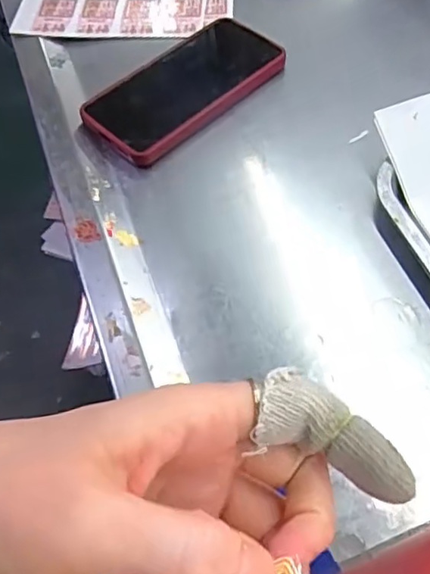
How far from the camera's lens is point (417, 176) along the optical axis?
0.41 m

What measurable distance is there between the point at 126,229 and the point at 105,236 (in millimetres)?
15

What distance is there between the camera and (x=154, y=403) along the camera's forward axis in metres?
0.19

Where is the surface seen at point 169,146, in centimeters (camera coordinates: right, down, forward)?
(-3.5, -10.9, 45.7)

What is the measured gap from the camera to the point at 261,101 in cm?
48.5

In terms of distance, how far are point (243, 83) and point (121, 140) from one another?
11.6 cm

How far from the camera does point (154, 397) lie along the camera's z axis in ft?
0.64

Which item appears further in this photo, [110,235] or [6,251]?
[6,251]

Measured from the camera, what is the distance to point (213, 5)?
567 mm

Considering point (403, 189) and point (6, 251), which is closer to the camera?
point (403, 189)

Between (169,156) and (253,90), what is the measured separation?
3.83 inches

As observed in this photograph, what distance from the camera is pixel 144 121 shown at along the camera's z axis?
46.0cm

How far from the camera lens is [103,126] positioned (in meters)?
0.45

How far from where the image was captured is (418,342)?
1.181 feet

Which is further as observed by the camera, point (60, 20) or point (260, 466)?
point (60, 20)

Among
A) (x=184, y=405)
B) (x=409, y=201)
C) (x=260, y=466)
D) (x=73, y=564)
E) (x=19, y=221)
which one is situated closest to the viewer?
(x=73, y=564)

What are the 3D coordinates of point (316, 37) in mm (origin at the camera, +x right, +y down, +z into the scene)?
(116, -286, 659)

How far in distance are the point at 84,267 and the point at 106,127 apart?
11.6cm

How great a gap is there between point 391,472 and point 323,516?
27mm

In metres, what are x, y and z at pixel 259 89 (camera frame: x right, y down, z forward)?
(0.037, -0.166, 0.490)

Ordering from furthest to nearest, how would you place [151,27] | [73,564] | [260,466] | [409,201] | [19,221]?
[19,221] > [151,27] > [409,201] > [260,466] > [73,564]

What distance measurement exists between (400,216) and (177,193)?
0.16 m

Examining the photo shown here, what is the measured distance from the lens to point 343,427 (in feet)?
0.66
